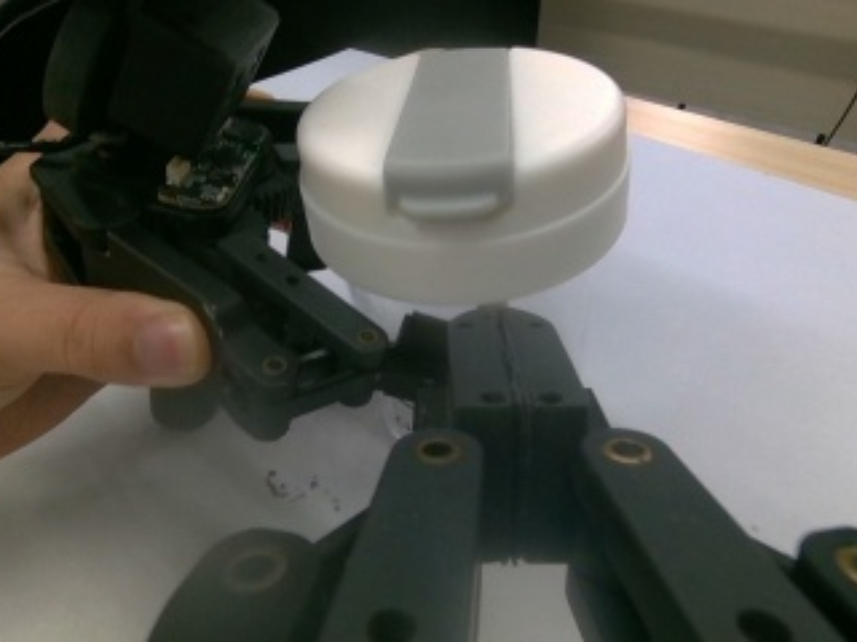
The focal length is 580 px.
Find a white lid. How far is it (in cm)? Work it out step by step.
Position in the image: (461, 143)
Opposite edges: (301, 187), (627, 166)
Size in pixels = sqrt((627 - 301)^2 + (187 - 166)^2) = 327 px
True size ≈ 7.2 cm
Distance from the camera = focal length * true size / size in pixels = 580 * 7.2 / 327 = 12.8 cm
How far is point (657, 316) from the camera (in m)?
0.249
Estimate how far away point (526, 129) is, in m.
0.122
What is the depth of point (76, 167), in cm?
13.5
